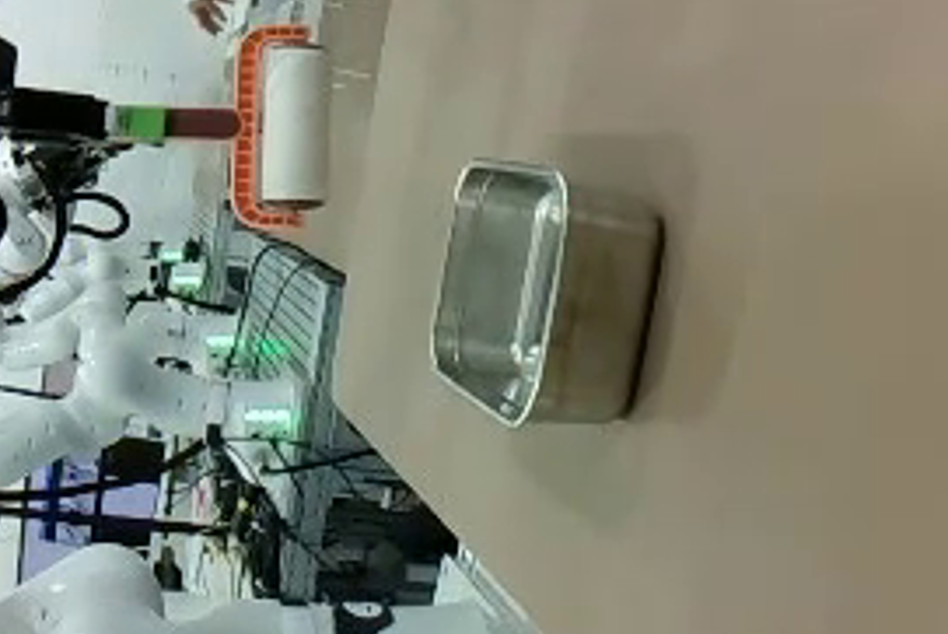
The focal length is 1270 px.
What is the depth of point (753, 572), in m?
0.485
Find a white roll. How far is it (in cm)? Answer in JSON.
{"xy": [292, 148], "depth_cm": 82.3}
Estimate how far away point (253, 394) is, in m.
2.310
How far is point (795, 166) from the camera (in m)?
0.495
